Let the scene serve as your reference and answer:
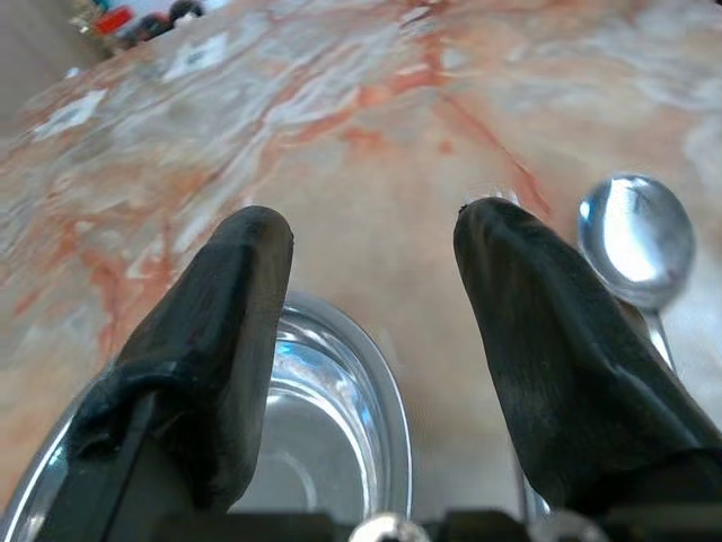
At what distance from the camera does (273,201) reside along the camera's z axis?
302mm

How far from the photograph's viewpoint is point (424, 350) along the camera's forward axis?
0.613ft

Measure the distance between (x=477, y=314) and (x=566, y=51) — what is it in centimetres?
27.9

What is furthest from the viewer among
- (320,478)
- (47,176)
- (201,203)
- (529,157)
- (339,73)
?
(47,176)

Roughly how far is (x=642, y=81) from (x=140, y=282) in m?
0.326

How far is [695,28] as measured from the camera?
10.54 inches

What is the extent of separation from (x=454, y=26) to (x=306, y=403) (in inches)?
13.33

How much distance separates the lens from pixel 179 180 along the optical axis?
0.376 metres

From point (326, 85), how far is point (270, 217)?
0.337 m

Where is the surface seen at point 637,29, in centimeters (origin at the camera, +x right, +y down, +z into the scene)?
(17.7, -15.0, 28.7)

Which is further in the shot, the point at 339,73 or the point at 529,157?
the point at 339,73

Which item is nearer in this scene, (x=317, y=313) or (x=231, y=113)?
(x=317, y=313)

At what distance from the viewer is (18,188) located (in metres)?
0.520

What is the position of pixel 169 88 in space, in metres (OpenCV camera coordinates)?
(-0.233, -0.219, 0.557)

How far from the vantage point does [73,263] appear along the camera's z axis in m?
0.349

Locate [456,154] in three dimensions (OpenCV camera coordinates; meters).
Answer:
(0.057, -0.066, 0.266)

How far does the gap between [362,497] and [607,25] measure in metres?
0.326

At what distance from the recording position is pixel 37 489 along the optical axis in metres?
0.160

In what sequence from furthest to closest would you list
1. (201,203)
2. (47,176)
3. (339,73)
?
(47,176), (339,73), (201,203)

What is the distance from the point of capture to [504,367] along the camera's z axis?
0.259 feet

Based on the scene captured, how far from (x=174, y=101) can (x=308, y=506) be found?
49.1 centimetres

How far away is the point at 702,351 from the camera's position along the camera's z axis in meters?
0.150

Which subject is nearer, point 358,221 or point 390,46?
point 358,221
